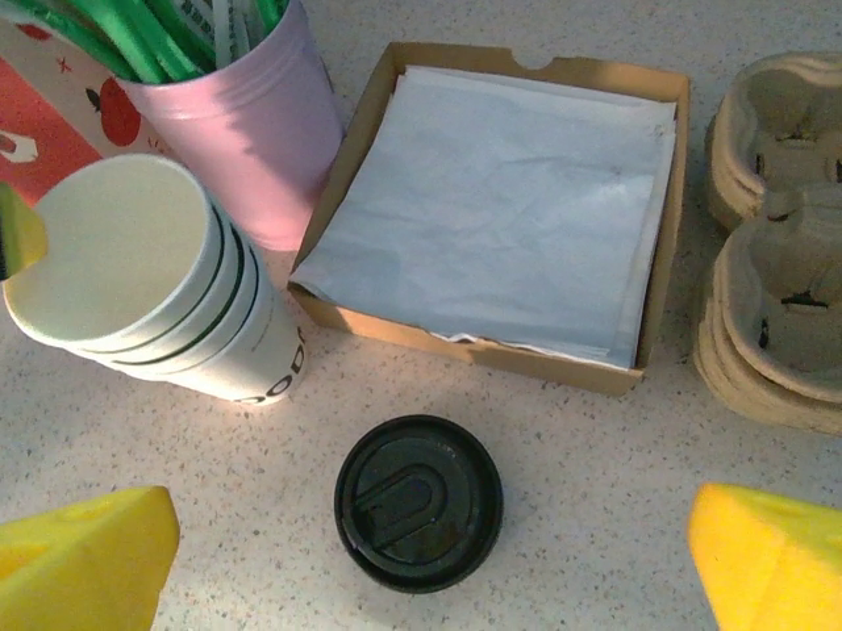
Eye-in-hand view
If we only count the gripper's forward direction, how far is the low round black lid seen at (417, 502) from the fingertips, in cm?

12.5

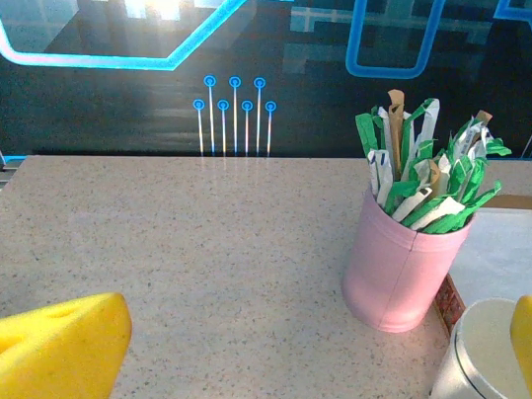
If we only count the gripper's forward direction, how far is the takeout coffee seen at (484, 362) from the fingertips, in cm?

12.2

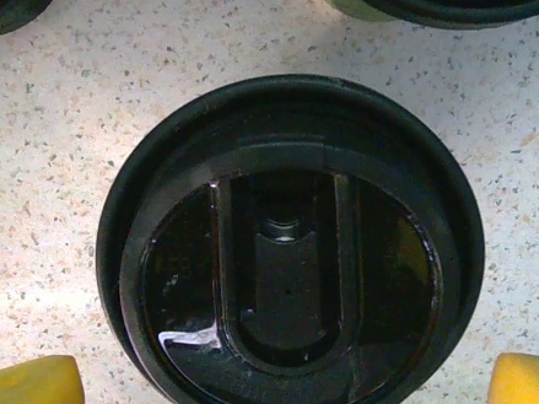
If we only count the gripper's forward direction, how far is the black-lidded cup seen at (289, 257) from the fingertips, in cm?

1.3

